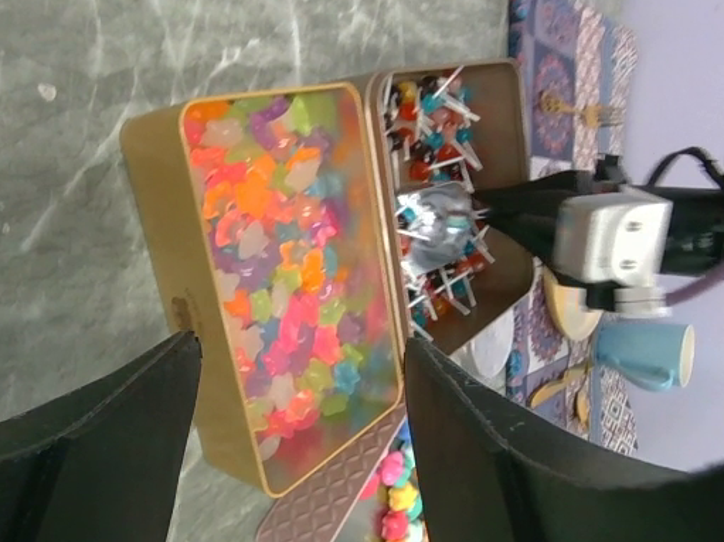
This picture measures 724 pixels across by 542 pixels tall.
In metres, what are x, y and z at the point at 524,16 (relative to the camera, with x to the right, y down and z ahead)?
(0.152, -0.239, 0.532)

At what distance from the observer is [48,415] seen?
8.5 centimetres

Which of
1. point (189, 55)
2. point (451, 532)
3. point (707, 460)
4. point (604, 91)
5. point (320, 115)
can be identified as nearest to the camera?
point (451, 532)

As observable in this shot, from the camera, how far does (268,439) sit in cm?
30.0

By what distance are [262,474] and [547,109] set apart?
505mm

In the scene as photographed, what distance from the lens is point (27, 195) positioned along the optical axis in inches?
8.51

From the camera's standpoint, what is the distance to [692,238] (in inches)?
13.48

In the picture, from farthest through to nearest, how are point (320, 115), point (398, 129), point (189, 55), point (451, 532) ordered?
point (398, 129) > point (320, 115) > point (189, 55) > point (451, 532)

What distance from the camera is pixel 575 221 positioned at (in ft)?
0.953

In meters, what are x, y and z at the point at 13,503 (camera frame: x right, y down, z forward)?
(-0.040, 0.026, 0.059)

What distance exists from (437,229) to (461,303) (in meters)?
0.085

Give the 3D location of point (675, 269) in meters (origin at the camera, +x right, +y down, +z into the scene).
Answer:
(0.196, -0.001, 0.359)

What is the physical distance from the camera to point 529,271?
0.467 meters

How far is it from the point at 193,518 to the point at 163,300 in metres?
0.120

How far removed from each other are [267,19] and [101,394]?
269mm

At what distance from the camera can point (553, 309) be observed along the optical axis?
0.636 m

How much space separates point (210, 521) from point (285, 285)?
13.6 cm

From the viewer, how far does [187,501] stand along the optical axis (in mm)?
283

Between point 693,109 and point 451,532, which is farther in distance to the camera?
point 693,109

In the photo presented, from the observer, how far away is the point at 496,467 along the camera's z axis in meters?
0.074

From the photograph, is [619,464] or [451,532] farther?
[451,532]

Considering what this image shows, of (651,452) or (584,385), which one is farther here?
(651,452)

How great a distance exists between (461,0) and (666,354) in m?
0.523
